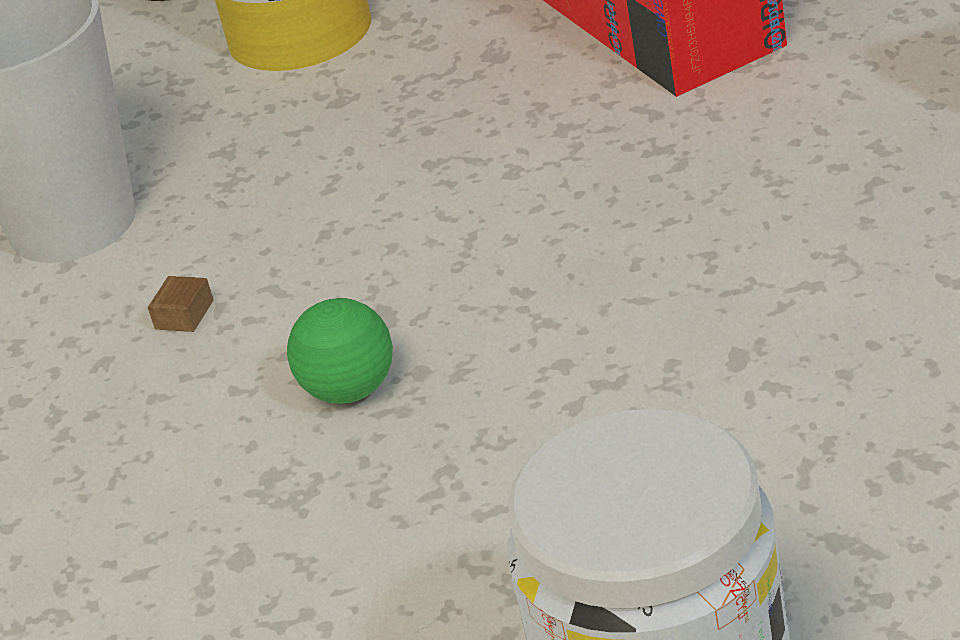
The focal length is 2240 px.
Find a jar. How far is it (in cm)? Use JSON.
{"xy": [645, 534], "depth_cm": 66.6}
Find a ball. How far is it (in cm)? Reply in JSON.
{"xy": [339, 350], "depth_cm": 88.8}
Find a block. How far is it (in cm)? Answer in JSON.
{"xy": [180, 303], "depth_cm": 96.7}
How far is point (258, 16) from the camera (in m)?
1.120
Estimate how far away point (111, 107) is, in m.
1.013
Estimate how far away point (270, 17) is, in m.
1.119
